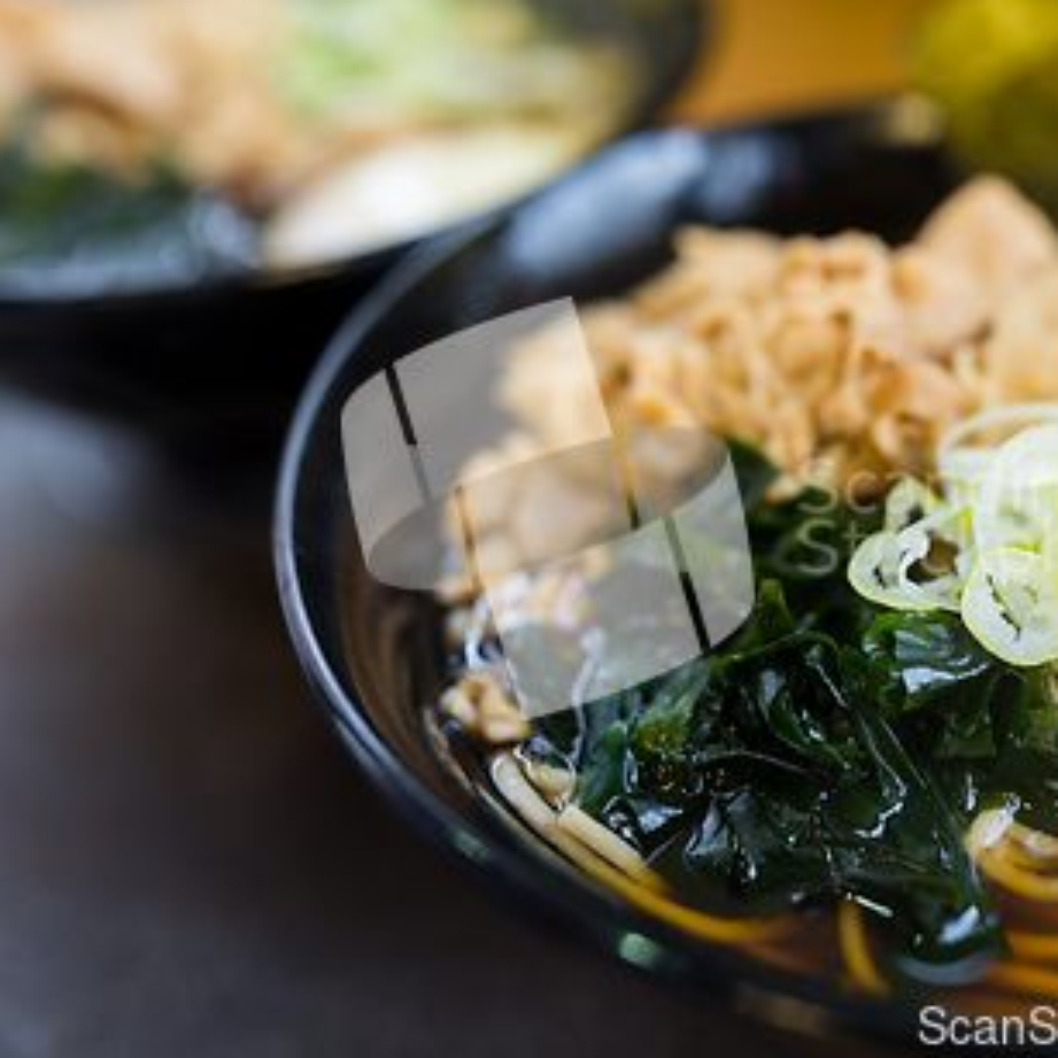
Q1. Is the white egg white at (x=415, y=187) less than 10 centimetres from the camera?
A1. Nope.

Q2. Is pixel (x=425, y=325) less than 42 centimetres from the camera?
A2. Yep.

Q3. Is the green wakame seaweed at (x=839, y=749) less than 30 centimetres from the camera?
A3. Yep.

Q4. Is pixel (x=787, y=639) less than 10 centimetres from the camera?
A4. Nope.

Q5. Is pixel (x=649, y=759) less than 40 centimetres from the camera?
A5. Yep.

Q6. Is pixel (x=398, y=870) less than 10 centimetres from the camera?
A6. Nope.

